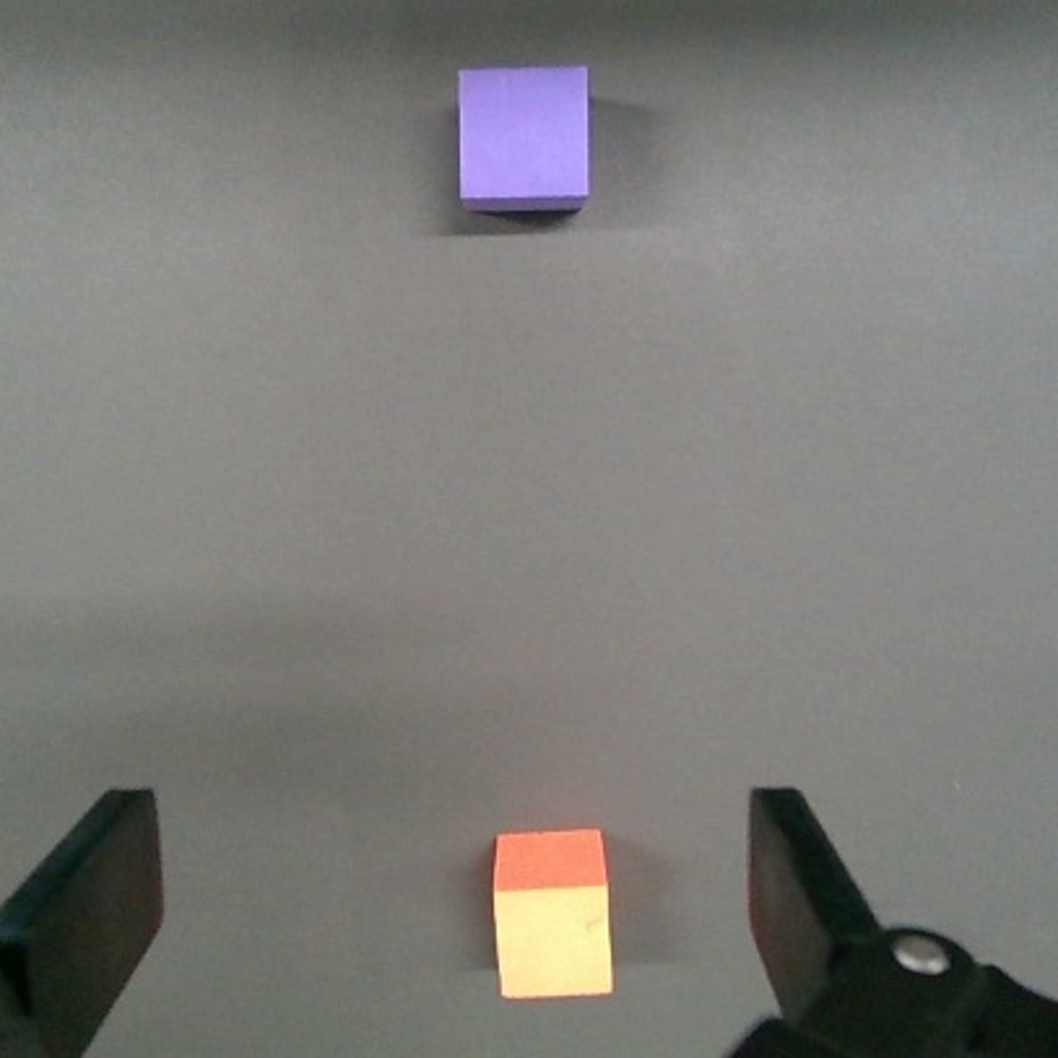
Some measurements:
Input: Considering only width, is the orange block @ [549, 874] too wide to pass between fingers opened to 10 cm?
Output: no
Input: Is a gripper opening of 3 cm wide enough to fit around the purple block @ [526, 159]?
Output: no
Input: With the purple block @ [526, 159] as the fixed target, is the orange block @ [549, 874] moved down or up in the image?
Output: up
